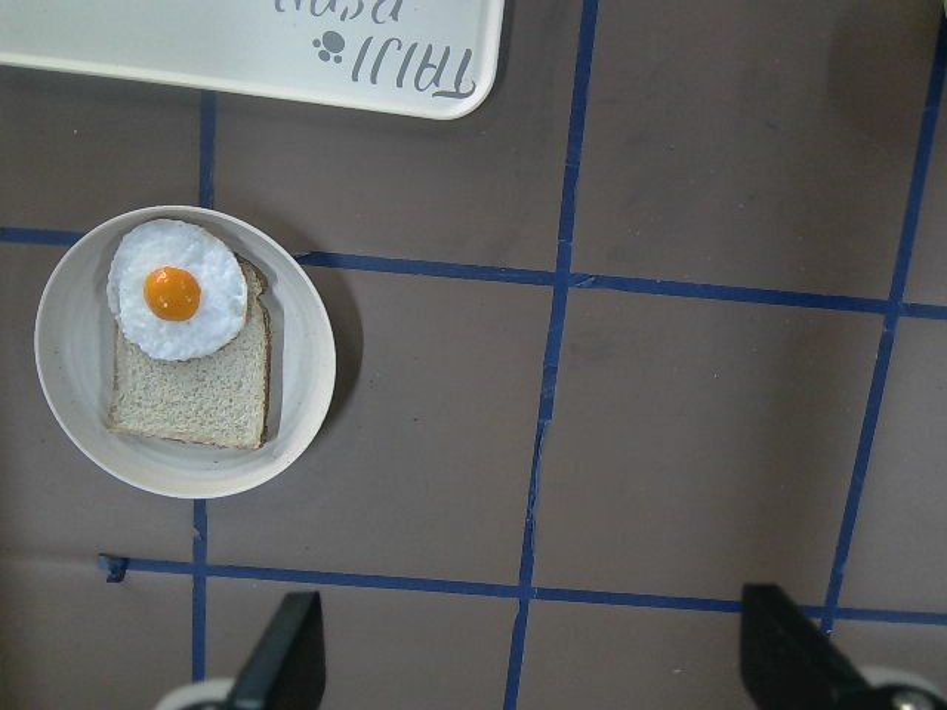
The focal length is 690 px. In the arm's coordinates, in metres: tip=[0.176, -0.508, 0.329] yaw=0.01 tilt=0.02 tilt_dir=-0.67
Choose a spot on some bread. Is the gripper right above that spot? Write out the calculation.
Bread: at (212, 398)
Spot straight below the gripper: (485, 377)
Offset right in the picture ≈ -0.188 m
Offset up in the picture ≈ -0.007 m
Picture right, in the arm's axes = (cos(yaw), sin(yaw)) = (cos(0.01), sin(0.01)) = (1.000, 0.010)
Picture up, in the arm's axes = (-sin(yaw), cos(yaw)) = (-0.010, 1.000)
Move = offset right * picture right + offset up * picture up = -0.188 * (1.000, 0.010) + (-0.007) * (-0.010, 1.000) = (-0.188, -0.009) m
Goal = tip + move = (0.176, -0.508) + (-0.188, -0.009) = (-0.012, -0.517) m
Distance to move = sqrt((-0.188)^2 + (-0.009)^2) = 0.188 m
Lined up (within 0.02 m)? 0.188 >= 0.02, so no
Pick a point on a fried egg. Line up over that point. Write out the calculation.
Fried egg: at (175, 292)
Spot straight below the gripper: (485, 377)
Offset right in the picture ≈ -0.199 m
Offset up in the picture ≈ 0.067 m
Picture right, in the arm's axes = (cos(yaw), sin(yaw)) = (cos(0.01), sin(0.01)) = (1.000, 0.010)
Picture up, in the arm's axes = (-sin(yaw), cos(yaw)) = (-0.010, 1.000)
Move = offset right * picture right + offset up * picture up = -0.199 * (1.000, 0.010) + 0.067 * (-0.010, 1.000) = (-0.200, 0.065) m
Goal = tip + move = (0.176, -0.508) + (-0.200, 0.065) = (-0.024, -0.443) m
Distance to move = sqrt((-0.200)^2 + 0.065^2) = 0.210 m
Lined up already (within 0.02 m)? 0.210 >= 0.02, so no
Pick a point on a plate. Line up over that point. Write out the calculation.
Plate: at (74, 339)
Spot straight below the gripper: (485, 377)
Offset right in the picture ≈ -0.279 m
Offset up in the picture ≈ 0.036 m
Picture right, in the arm's axes = (cos(yaw), sin(yaw)) = (cos(0.01), sin(0.01)) = (1.000, 0.010)
Picture up, in the arm's axes = (-sin(yaw), cos(yaw)) = (-0.010, 1.000)
Move = offset right * picture right + offset up * picture up = -0.279 * (1.000, 0.010) + 0.036 * (-0.010, 1.000) = (-0.279, 0.033) m
Goal = tip + move = (0.176, -0.508) + (-0.279, 0.033) = (-0.103, -0.475) m
Distance to move = sqrt((-0.279)^2 + 0.033^2) = 0.281 m
Lined up already (within 0.02 m)? 0.281 >= 0.02, so no
